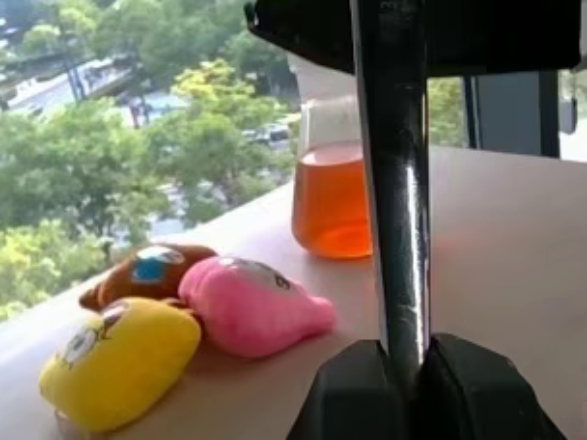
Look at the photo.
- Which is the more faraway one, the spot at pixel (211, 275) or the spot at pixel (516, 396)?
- The spot at pixel (211, 275).
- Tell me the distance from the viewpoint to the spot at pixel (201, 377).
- About 45 cm.
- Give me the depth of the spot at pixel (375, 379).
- About 8 cm.
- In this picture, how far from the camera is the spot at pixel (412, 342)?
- About 10 cm.
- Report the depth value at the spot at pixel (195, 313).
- About 49 cm.
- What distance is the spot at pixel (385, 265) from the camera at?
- About 10 cm.
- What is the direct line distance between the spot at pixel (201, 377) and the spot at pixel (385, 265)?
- About 37 cm.
